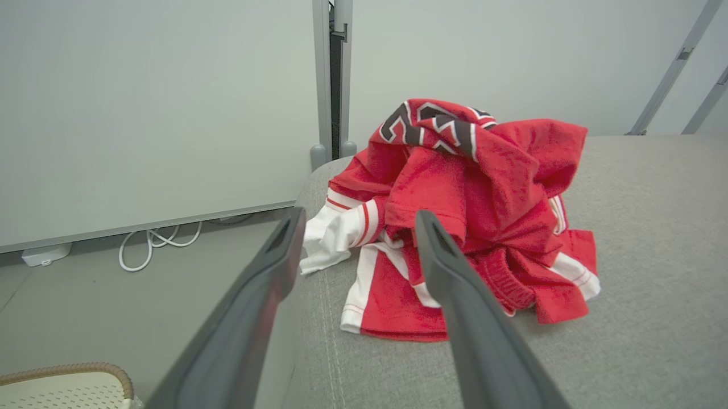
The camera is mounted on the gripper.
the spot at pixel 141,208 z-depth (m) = 0.65
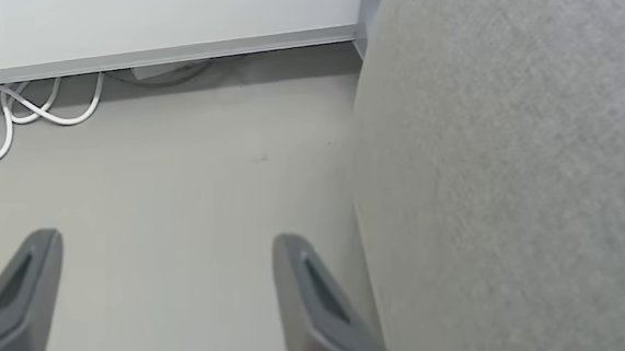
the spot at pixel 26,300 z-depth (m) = 0.08
